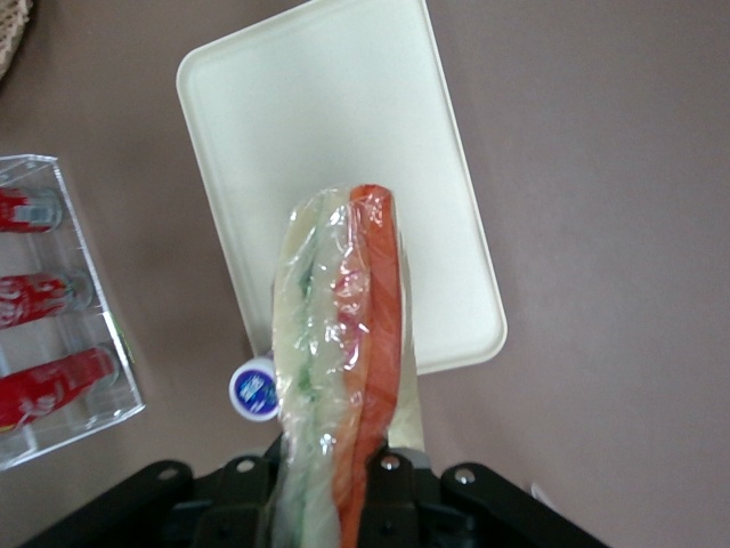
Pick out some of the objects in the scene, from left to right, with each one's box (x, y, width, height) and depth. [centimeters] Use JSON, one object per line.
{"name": "red soda can", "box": [0, 271, 94, 58], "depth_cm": 43.5}
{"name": "red soda can", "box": [0, 186, 63, 47], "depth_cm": 46.4}
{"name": "red soda can", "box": [0, 346, 119, 87], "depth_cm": 41.4}
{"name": "clear plastic bin", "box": [0, 155, 144, 315], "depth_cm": 47.7}
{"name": "white plastic tray", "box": [177, 0, 329, 373], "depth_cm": 44.9}

